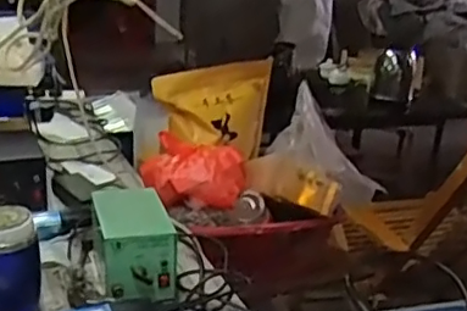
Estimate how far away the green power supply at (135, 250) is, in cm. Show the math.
Endpoints: (134, 188), (134, 299)
Physical span ≈ 14.4 cm
Span in the image = 299 − 188 = 111 px
Focal length ≈ 690 px
Depth = focal length × physical span / span in the image = 690 × 14.4 / 111 = 89.5 cm
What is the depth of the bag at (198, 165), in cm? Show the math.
Endpoints: (138, 169), (245, 170)
Physical span ≈ 17.7 cm
Span in the image = √((245 − 138)² + (170 − 169)²) = 107 px
Depth = focal length × physical span / span in the image = 690 × 17.7 / 107 = 114.1 cm
